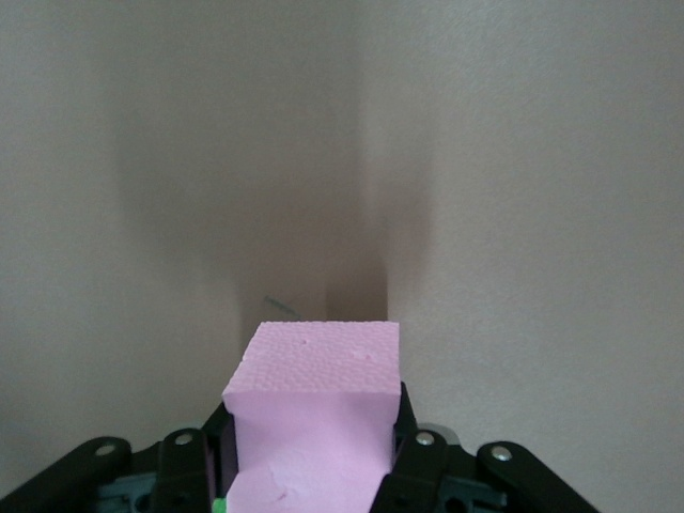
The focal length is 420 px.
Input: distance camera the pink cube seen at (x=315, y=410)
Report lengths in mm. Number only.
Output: 120
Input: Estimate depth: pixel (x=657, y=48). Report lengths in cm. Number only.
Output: 16.7
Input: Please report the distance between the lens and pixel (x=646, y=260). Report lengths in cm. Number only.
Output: 18.3
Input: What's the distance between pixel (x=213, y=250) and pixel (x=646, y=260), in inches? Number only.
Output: 7.8
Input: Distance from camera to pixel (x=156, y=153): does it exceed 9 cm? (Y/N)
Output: Y
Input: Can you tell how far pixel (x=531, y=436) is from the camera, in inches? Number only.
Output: 8.0
